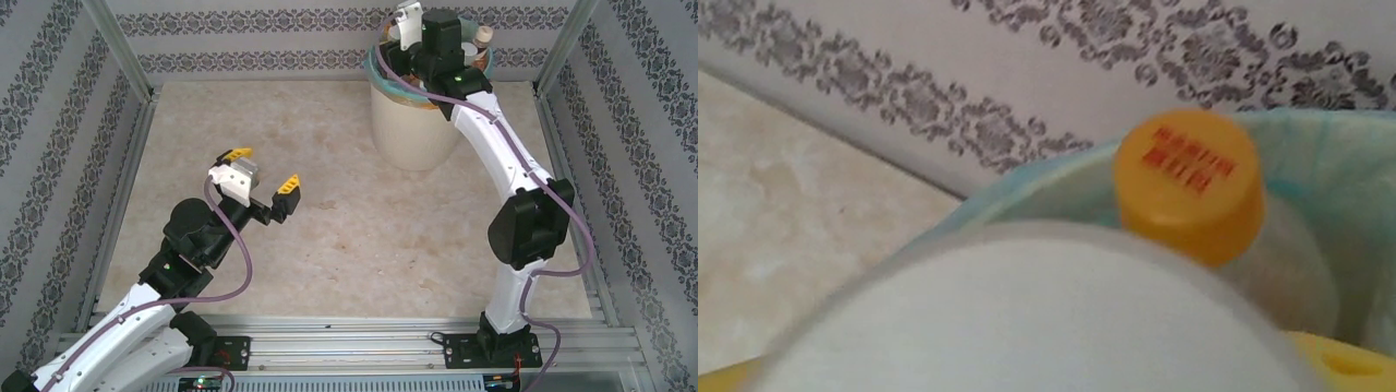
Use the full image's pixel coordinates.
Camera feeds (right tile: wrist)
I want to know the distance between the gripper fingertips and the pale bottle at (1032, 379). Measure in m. 0.040 meters
